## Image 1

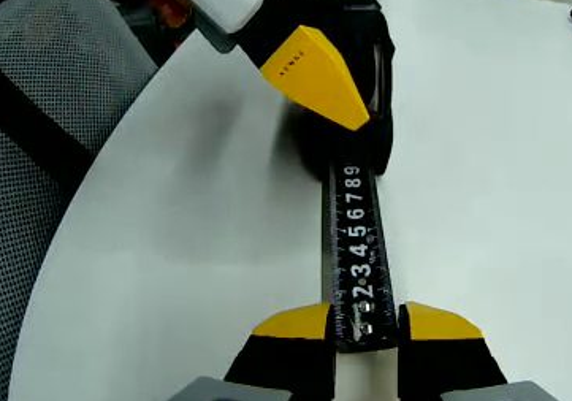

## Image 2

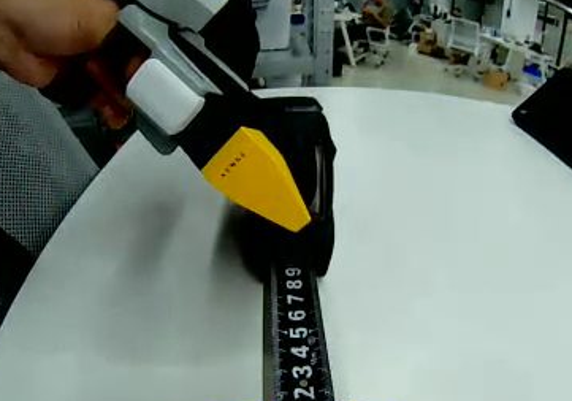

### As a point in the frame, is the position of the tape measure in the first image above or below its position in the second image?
above

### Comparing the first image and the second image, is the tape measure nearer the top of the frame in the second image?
no

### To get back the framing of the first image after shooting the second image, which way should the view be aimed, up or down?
down

